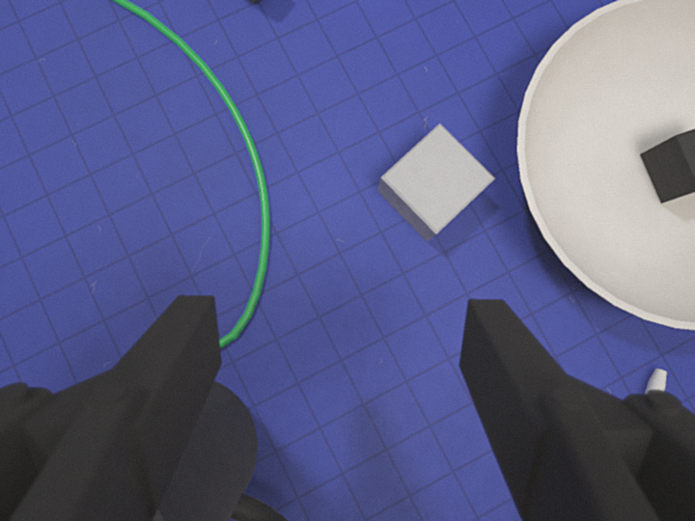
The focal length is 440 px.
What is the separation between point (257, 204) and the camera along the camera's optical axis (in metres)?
0.225

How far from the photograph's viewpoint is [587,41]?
0.208 metres

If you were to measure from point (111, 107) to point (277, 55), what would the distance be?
0.296 feet

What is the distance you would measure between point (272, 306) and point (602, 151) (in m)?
0.184

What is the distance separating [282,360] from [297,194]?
0.083 m

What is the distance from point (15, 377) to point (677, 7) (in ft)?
1.173

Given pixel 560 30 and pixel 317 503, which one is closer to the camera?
pixel 317 503

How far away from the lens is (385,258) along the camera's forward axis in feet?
0.730

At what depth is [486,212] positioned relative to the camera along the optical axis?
22.6 cm

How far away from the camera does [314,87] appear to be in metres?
0.233

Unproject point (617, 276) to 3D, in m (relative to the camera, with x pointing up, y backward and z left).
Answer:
(-0.007, -0.208, -0.126)

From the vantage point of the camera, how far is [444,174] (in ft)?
0.665

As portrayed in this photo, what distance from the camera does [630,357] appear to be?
0.218m

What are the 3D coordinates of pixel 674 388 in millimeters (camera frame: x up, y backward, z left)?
(-62, -217, -159)

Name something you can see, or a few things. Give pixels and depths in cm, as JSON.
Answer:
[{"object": "cube", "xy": [672, 166], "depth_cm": 20.8}, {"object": "bowl", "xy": [598, 163], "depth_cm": 22.5}, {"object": "block", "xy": [433, 182], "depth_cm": 20.2}]

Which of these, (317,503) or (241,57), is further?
(241,57)

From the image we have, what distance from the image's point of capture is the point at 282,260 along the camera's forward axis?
0.222 metres
